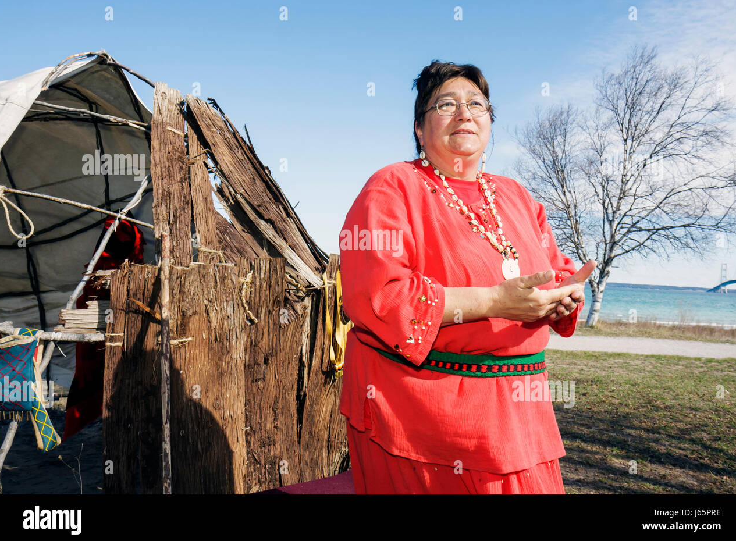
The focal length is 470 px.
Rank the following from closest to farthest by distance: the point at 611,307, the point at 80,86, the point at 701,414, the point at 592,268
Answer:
the point at 592,268 → the point at 80,86 → the point at 701,414 → the point at 611,307

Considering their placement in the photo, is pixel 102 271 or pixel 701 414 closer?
pixel 102 271

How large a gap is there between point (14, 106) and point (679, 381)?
1074 cm

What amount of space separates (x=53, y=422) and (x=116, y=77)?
471 centimetres

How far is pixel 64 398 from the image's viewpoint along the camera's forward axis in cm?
767

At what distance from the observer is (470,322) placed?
62.7 inches

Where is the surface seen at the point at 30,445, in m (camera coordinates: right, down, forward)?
(-4.09, 2.12, 5.72)

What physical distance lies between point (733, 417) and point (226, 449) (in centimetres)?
728

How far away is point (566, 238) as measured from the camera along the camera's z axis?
2103 centimetres

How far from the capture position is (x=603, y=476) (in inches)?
190

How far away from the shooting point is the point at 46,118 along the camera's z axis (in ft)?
16.3

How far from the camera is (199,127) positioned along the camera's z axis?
3932 mm

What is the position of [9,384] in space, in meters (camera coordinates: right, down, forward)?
(-2.62, 0.84, 3.45)

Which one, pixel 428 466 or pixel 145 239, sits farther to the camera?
pixel 145 239

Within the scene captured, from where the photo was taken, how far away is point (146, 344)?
330cm

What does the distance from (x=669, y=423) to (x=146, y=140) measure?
7763mm

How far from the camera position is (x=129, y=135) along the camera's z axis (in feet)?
17.6

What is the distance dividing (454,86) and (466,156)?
296 millimetres

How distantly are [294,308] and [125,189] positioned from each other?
11.2 ft

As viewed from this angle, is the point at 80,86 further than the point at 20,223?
No

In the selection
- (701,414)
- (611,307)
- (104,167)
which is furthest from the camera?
(611,307)

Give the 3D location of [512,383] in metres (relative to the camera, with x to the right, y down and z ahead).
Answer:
(0.51, 0.40, 1.66)

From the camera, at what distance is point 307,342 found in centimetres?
398
